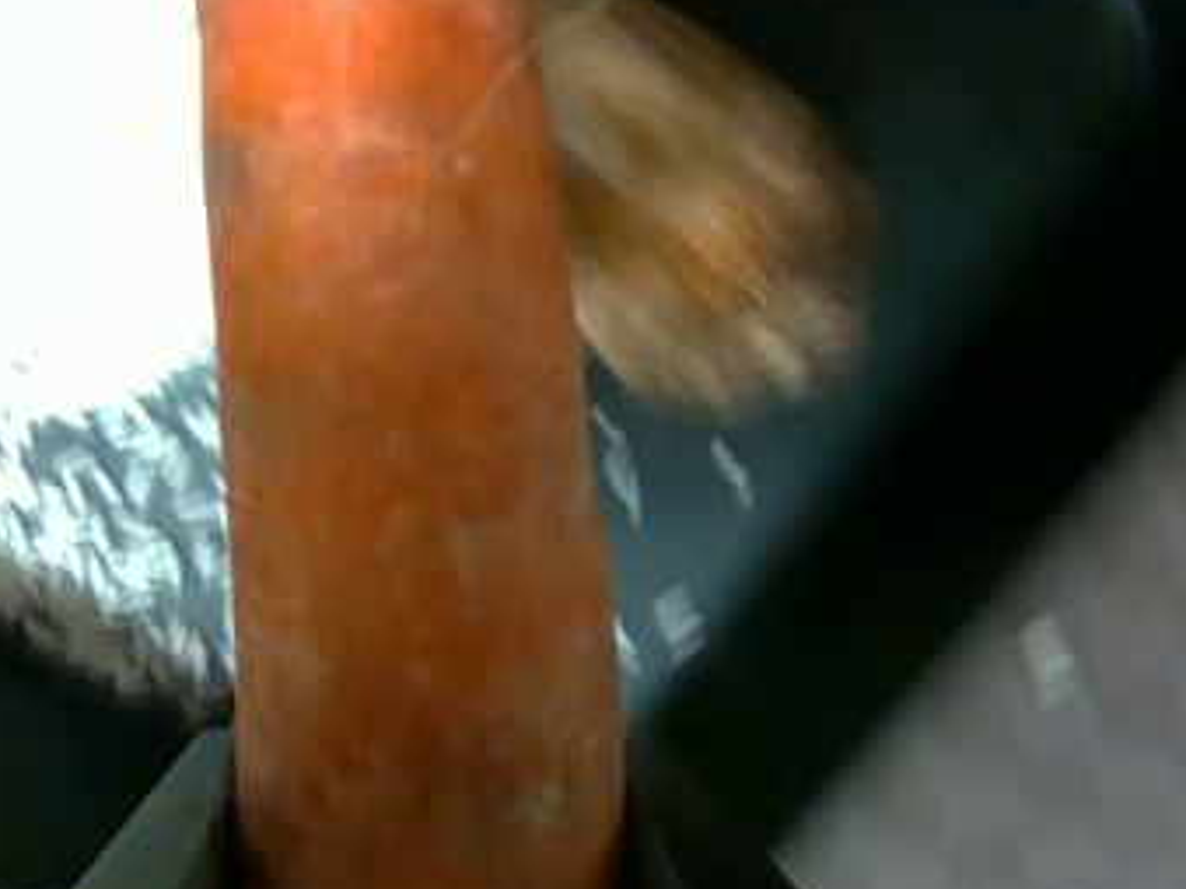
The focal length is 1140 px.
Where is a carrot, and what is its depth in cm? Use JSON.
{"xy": [425, 652], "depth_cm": 7.5}
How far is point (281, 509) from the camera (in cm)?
7.9
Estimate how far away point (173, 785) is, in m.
0.081
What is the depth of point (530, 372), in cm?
8.0
